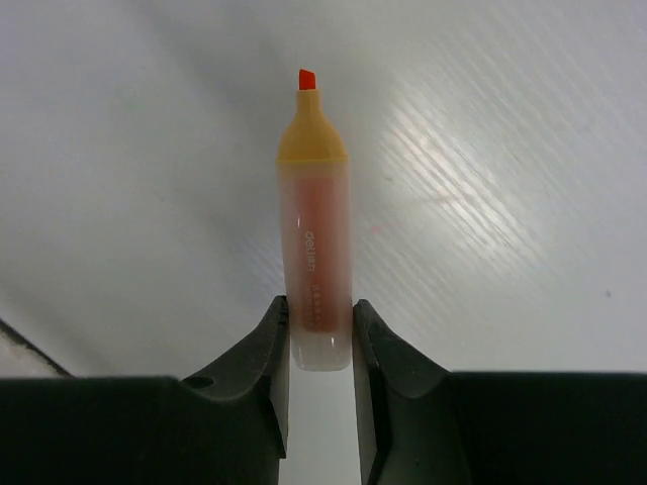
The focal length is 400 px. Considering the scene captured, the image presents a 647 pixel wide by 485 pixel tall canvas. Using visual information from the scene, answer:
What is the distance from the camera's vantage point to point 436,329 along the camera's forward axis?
7.65 inches

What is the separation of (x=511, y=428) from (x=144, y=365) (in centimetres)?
21.6

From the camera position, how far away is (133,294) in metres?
0.197

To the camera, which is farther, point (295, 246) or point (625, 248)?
point (625, 248)

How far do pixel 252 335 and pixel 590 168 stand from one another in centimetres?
15.6

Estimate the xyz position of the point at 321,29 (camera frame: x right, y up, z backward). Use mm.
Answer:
(-3, 86, -157)

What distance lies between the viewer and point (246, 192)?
17.8 centimetres

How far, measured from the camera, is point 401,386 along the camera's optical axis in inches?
2.70

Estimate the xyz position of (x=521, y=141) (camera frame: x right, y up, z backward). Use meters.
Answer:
(0.081, 0.043, -0.166)

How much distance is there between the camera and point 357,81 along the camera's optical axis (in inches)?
6.37

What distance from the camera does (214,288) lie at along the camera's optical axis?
194mm

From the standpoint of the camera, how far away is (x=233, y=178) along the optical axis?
6.96 inches

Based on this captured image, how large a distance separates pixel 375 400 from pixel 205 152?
135mm

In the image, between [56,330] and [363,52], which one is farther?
[56,330]

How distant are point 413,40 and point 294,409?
186 mm

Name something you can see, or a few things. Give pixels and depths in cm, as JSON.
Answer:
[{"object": "stubby orange highlighter", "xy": [315, 201], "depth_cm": 11.8}]

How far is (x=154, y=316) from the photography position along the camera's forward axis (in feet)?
0.657

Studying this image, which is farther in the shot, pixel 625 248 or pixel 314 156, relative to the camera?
pixel 625 248
